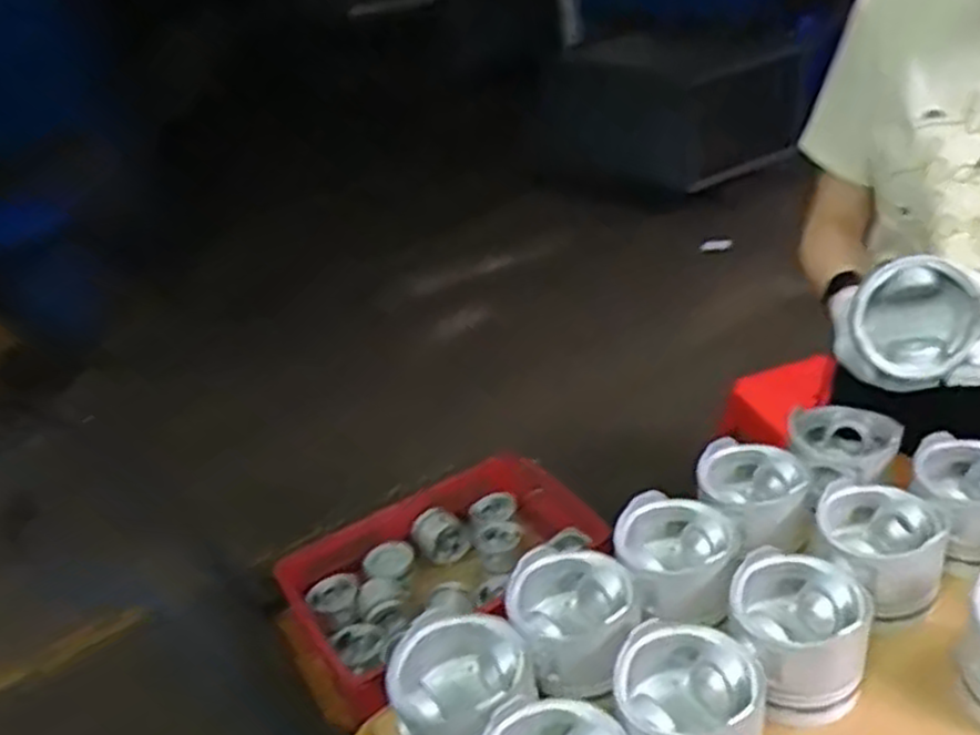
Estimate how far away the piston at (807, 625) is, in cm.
67.0
